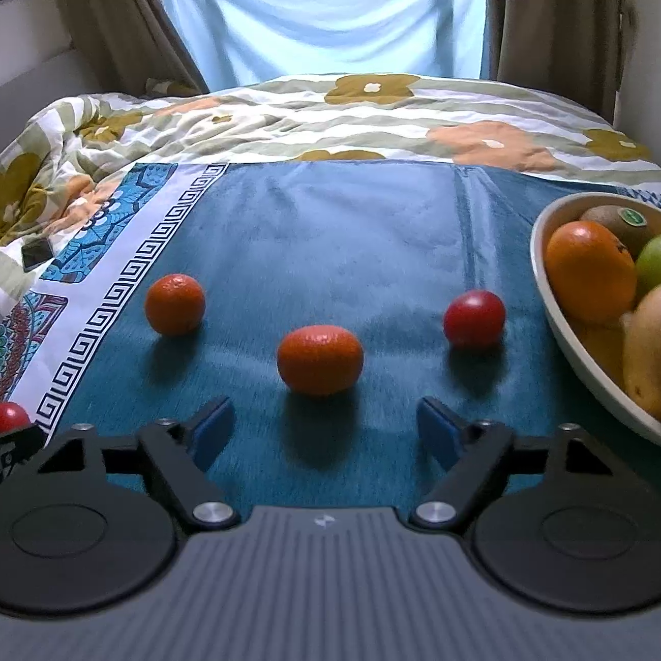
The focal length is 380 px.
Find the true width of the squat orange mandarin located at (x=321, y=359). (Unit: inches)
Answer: Approx. 1.5 in.
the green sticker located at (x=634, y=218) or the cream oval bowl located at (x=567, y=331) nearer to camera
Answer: The cream oval bowl.
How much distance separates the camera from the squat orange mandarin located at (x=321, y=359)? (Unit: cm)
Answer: Approx. 16.2 cm.
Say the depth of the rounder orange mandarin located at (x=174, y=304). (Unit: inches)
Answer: Approx. 7.7 in.
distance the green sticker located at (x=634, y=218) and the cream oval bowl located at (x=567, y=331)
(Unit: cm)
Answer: Approx. 11.7 cm.
